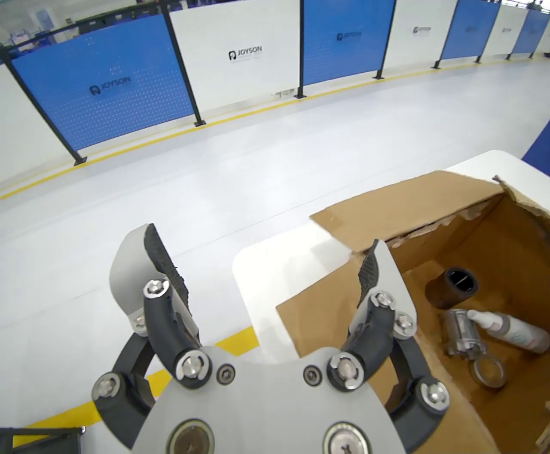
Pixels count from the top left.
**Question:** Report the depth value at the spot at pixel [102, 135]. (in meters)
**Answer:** Around 2.119m

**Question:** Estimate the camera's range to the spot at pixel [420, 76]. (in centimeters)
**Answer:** Around 304.2cm

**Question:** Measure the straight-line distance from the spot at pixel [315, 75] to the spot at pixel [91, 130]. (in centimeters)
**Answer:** Around 275.4cm

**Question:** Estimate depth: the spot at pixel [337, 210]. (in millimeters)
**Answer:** Around 334mm

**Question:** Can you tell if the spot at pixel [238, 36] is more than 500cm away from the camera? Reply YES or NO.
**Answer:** NO

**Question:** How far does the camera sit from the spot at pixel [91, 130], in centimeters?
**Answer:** Around 204.6cm

